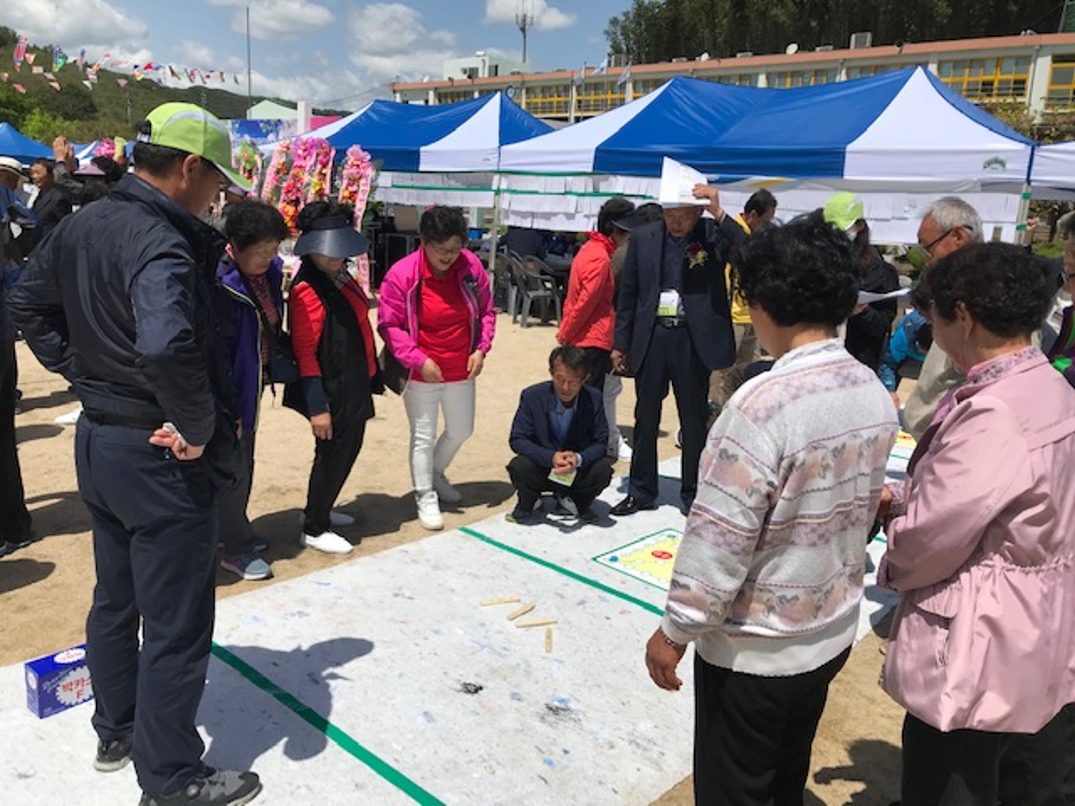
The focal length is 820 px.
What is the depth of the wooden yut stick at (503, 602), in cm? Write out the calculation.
Edges: (481, 605), (521, 599)
Actual size ≈ 18.9 cm
Apparent size = √((521 - 481)² + (605 - 599)²) = 40 px
Depth = focal length · actual size / apparent size = 820 · 18.9 / 40 = 387.4 cm
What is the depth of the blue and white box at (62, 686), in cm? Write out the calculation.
Edges: (26, 693), (89, 673)
Actual size ≈ 22.9 cm
Apparent size = √((89 - 26)² + (693 - 673)²) = 66 px
Depth = focal length · actual size / apparent size = 820 · 22.9 / 66 = 284.5 cm
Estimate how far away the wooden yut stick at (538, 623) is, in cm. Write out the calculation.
Edges: (514, 624), (556, 620)
Actual size ≈ 19.0 cm
Apparent size = √((556 - 514)² + (624 - 620)²) = 42 px
Depth = focal length · actual size / apparent size = 820 · 19.0 / 42 = 371.0 cm
